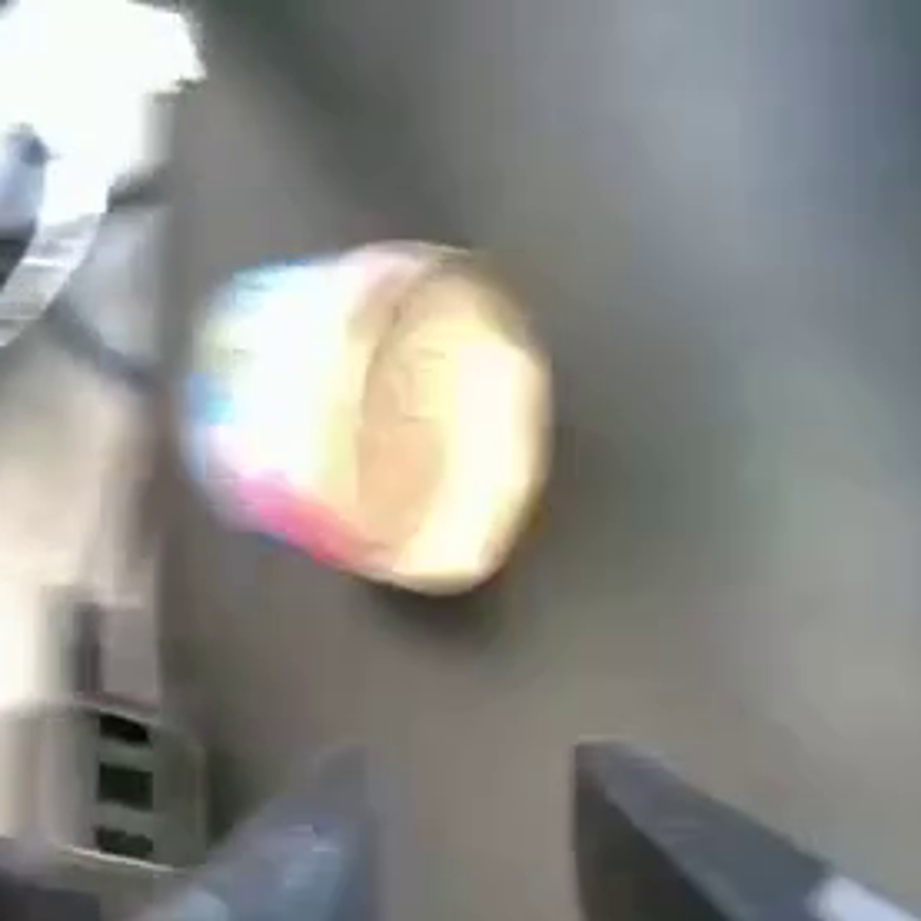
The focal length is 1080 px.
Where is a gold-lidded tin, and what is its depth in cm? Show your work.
Location: (370, 380)
Edges: (351, 569), (390, 242)
Size in pixels = sqrt((390 - 351)^2 + (569 - 242)^2) = 329 px
Actual size ≈ 8.4 cm
Depth = focal length * actual size / size in pixels = 1080 * 8.4 / 329 = 27.6 cm
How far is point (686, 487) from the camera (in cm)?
28.4
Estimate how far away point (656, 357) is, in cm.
30.1
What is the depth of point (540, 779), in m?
0.275
